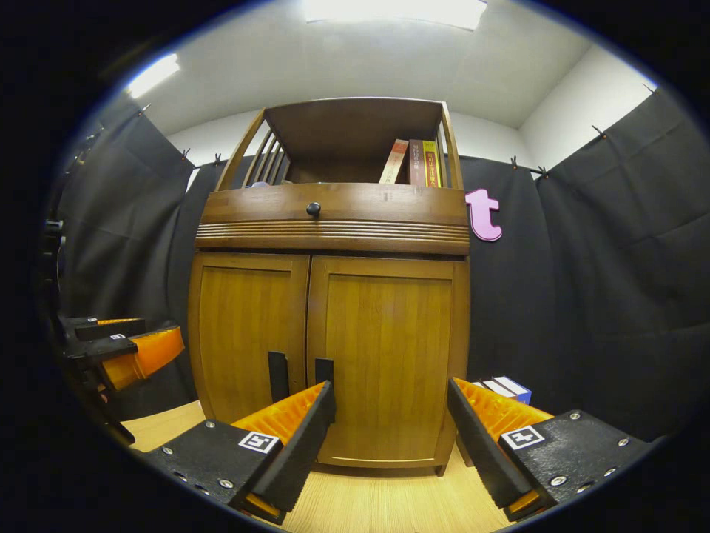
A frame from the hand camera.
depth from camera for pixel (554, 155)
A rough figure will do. about 124cm
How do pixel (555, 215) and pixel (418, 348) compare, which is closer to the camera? pixel (418, 348)
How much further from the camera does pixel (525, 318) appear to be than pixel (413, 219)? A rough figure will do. about 41cm
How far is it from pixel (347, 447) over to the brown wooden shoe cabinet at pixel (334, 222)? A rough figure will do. about 52cm
